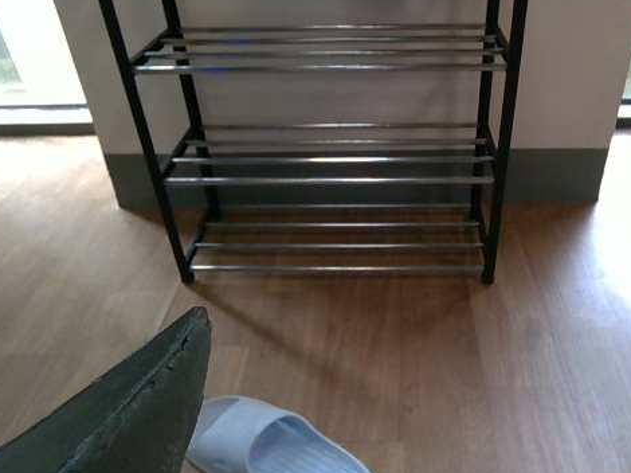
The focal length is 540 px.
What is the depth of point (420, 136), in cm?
101.1
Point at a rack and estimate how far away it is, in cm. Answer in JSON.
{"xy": [457, 230], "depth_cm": 99.6}
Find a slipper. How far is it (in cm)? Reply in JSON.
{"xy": [257, 448], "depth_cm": 61.3}
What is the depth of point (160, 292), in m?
0.867
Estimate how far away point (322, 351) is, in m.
0.756
